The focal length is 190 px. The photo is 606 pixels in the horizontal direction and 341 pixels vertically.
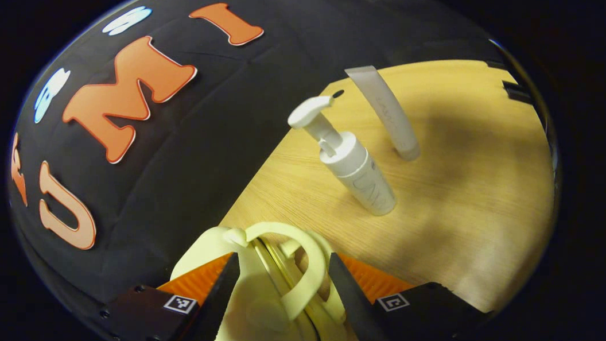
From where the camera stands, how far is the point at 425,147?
0.28 metres

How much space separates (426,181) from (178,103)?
2.290 ft

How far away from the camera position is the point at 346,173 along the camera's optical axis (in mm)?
198

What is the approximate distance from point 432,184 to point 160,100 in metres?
0.74

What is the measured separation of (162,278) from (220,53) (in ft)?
3.65

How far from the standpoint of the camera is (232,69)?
0.54m

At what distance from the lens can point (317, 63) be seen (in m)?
0.76

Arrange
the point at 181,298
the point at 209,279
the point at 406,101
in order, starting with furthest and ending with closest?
the point at 406,101 → the point at 209,279 → the point at 181,298

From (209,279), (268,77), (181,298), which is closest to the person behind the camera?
(181,298)

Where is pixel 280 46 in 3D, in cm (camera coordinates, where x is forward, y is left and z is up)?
(63.1, 7.4, 61.9)

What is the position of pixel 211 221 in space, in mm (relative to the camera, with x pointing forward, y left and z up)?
(633, 359, -228)

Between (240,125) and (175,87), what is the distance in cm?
29.0

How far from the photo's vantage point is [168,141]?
1.585ft

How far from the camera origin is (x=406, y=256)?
0.19 metres

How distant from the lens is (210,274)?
96 millimetres

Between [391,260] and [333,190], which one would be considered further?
[333,190]

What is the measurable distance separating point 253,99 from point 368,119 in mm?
421

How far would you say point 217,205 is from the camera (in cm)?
63.9

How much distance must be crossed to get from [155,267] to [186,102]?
780mm

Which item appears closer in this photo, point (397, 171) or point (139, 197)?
point (397, 171)

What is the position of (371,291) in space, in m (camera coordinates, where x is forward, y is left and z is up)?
(0.081, -0.044, -0.079)

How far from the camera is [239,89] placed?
579mm

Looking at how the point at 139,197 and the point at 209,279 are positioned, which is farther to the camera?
the point at 139,197
